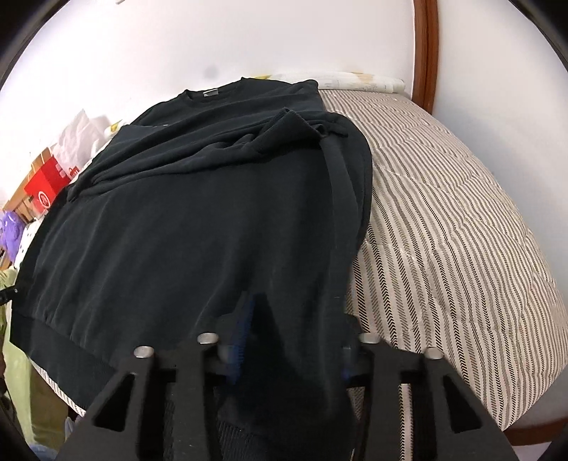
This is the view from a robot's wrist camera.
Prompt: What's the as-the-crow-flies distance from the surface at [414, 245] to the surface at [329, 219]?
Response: Approximately 6.5cm.

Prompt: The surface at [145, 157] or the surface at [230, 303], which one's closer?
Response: The surface at [230, 303].

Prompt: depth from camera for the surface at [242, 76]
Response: Approximately 40.9cm.

